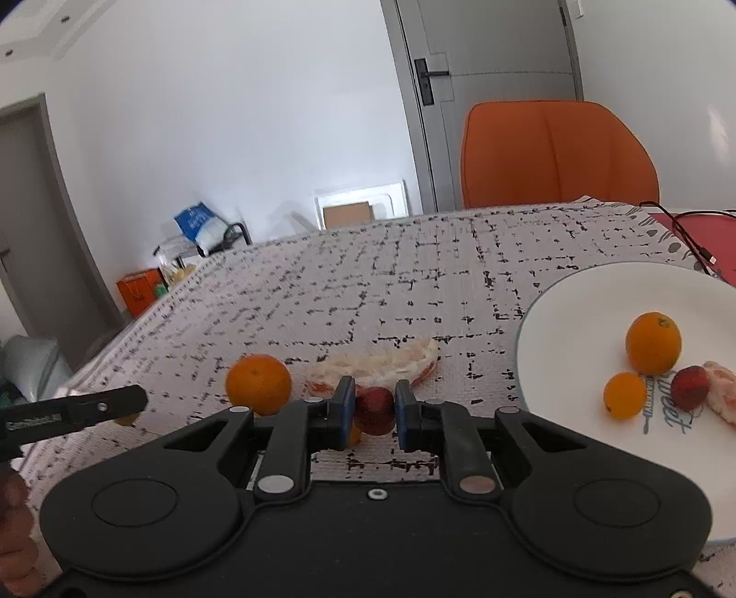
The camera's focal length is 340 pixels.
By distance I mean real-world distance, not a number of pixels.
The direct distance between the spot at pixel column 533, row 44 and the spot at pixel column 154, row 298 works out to 2689 millimeters.
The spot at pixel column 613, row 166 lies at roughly 572 millimeters from the camera.
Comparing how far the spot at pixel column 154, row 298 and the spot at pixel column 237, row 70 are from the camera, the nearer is the spot at pixel column 237, row 70.
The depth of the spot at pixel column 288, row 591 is 32 millimeters.
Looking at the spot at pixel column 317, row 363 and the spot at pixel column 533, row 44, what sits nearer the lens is the spot at pixel column 317, row 363.
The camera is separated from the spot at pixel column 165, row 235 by 1935 millimeters.
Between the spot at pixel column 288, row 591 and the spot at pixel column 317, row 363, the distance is 210 millimeters.
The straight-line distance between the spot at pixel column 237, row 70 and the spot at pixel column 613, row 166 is 1716 millimeters.
